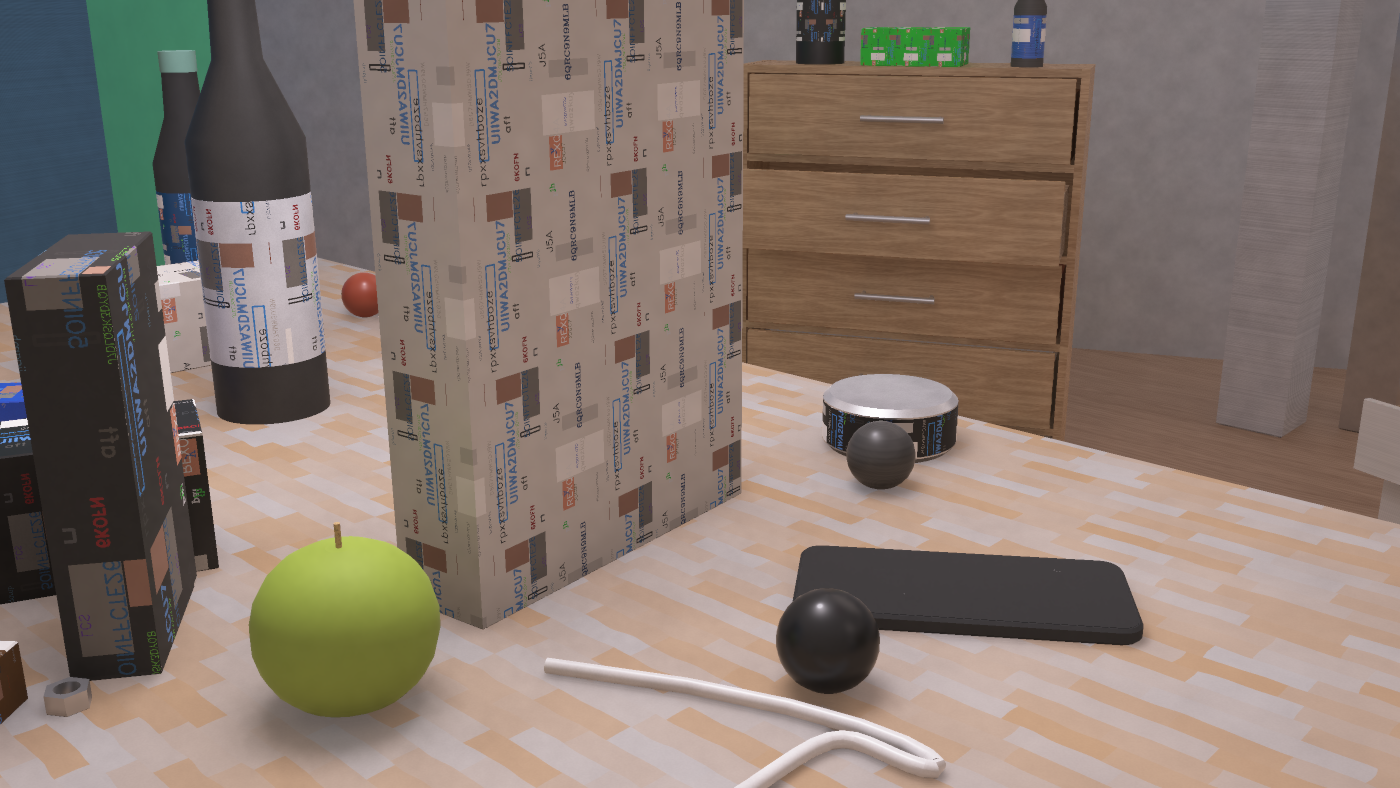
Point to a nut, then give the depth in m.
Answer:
(67,696), 0.524 m

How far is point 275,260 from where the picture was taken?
852 millimetres

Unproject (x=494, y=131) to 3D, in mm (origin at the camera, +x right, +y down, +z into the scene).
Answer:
(-86, -110, 546)

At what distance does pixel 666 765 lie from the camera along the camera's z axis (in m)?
0.49

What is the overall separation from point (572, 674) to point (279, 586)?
0.13 m

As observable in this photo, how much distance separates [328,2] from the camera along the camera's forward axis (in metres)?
3.96

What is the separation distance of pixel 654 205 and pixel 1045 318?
1.76 m

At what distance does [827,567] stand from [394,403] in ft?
0.73

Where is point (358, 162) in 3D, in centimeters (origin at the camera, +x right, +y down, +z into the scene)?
(-107.0, -72.6, 408.8)

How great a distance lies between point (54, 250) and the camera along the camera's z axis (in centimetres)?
55.1

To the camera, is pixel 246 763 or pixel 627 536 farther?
pixel 627 536

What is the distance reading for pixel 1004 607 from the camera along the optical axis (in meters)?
0.60

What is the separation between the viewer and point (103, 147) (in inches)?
158.47

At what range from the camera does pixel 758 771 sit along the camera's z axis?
47.6 centimetres

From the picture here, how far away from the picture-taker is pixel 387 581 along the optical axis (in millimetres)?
505

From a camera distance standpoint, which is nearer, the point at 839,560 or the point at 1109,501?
the point at 839,560

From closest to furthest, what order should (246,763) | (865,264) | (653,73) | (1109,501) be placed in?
(246,763)
(653,73)
(1109,501)
(865,264)

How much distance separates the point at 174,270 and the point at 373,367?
0.18 meters
